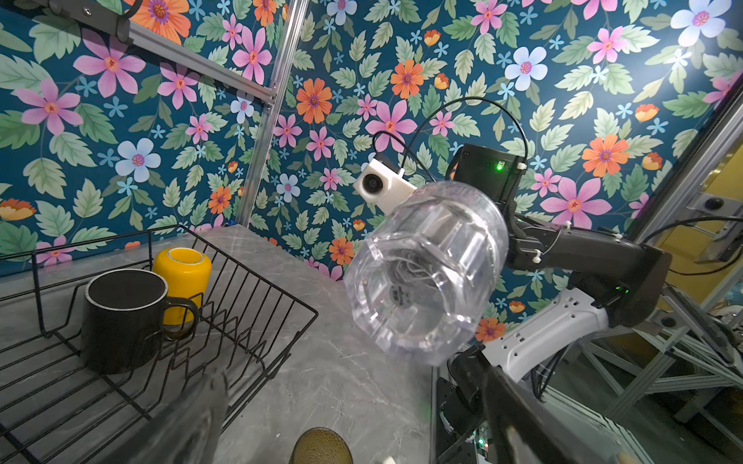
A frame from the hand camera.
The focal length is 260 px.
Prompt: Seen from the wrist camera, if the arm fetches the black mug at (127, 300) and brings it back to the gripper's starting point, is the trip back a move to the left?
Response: No.

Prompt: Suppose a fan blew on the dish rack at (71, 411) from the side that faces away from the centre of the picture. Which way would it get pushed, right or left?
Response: Right.

